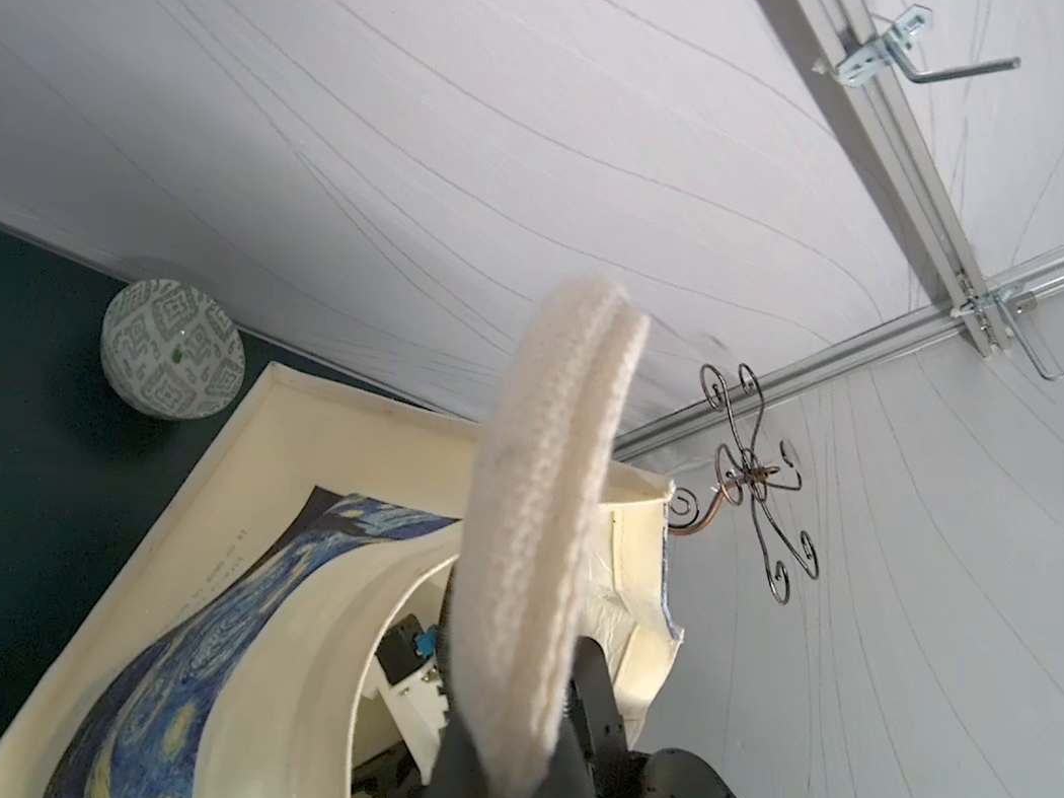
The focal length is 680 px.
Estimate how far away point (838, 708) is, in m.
0.791
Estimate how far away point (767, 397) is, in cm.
94.8
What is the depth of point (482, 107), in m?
0.522
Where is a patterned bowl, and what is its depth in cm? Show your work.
Pixel: (169, 344)
Opposite edges: (100, 349), (242, 349)
Apparent size = 242 − 100 = 142 px
Actual size ≈ 11.5 cm
Distance from the camera = focal length × actual size ÷ apparent size = 680 × 11.5 ÷ 142 = 55.1 cm
